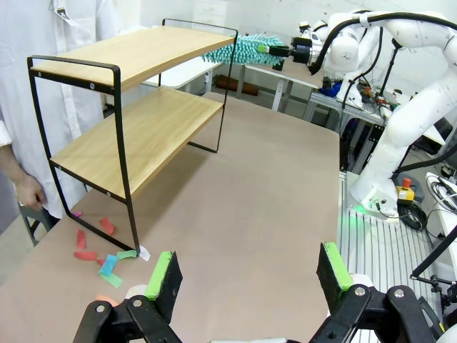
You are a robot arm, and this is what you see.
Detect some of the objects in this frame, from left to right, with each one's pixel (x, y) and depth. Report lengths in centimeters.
red paper scrap: [81, 243]; 46.6 cm
red paper scrap: [85, 256]; 44.6 cm
red paper scrap: [108, 227]; 51.1 cm
blue paper scrap: [111, 261]; 45.1 cm
green paper scrap: [114, 280]; 42.5 cm
wooden two-tier shelf: [118, 156]; 32.3 cm
green paper scrap: [124, 254]; 47.0 cm
white paper scrap: [143, 253]; 48.4 cm
brown cylindrical roll: [222, 81]; 324.9 cm

